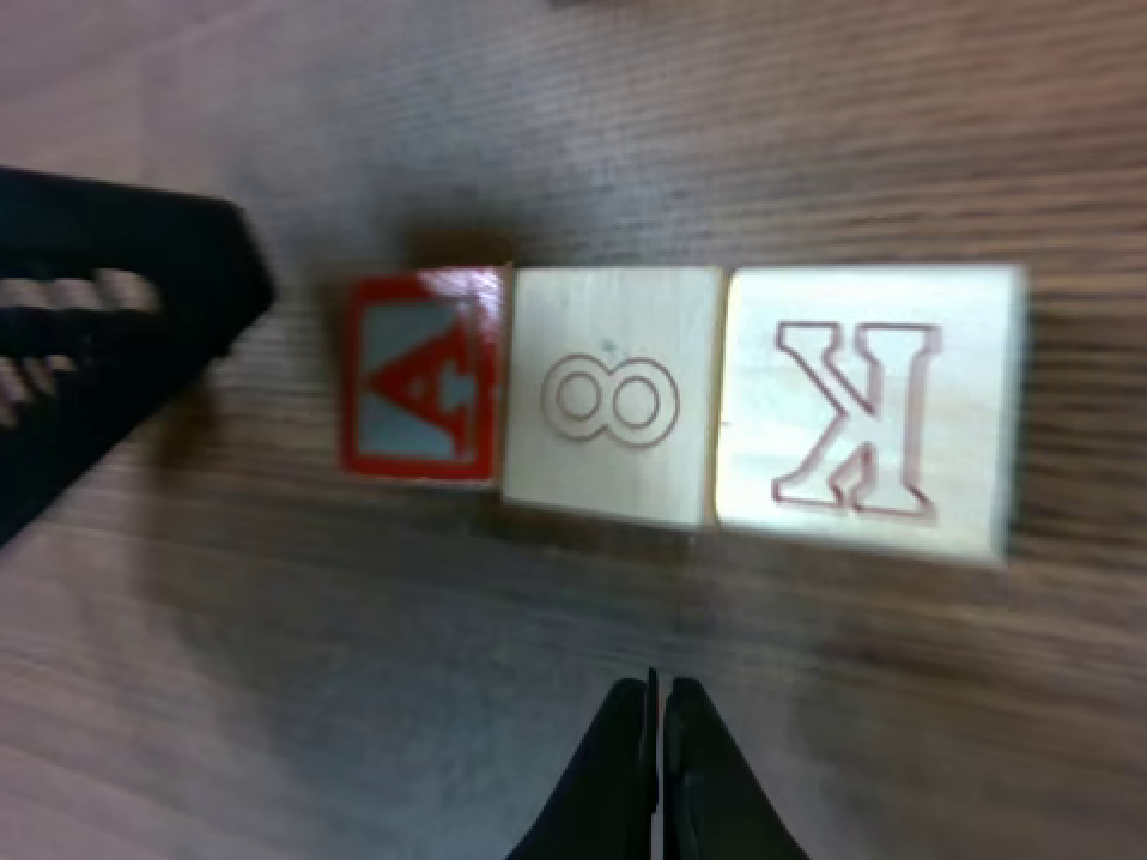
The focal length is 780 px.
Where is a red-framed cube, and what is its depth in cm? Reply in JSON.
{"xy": [422, 315], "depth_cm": 10.7}
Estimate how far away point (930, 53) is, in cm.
10.5
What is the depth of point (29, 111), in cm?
21.3
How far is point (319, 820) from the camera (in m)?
0.160
